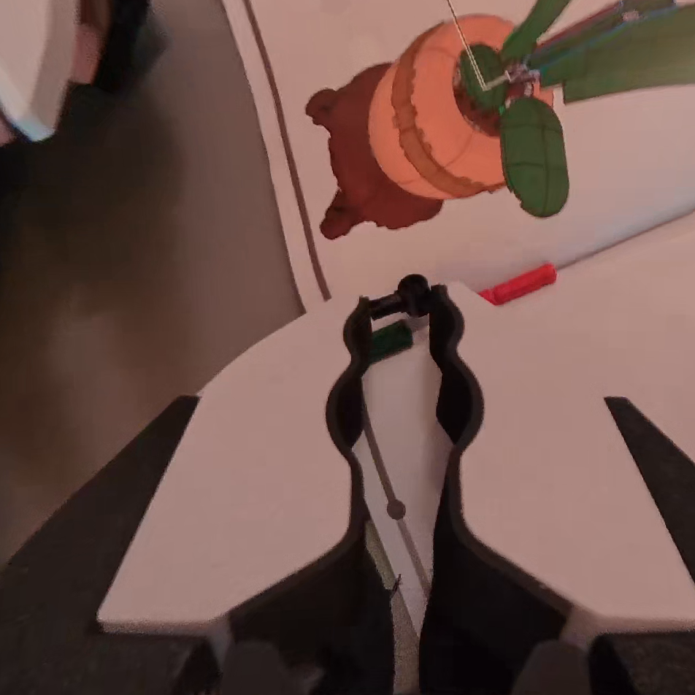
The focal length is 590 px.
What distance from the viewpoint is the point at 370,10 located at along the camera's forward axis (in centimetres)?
17.7

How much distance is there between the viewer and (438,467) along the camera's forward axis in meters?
0.151

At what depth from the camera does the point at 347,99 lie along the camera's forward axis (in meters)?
0.176

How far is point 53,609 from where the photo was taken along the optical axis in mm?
68

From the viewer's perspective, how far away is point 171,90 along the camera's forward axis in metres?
0.208

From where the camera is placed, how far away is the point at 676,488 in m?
0.074

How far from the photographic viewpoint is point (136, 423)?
0.646 feet

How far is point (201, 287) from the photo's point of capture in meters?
0.193
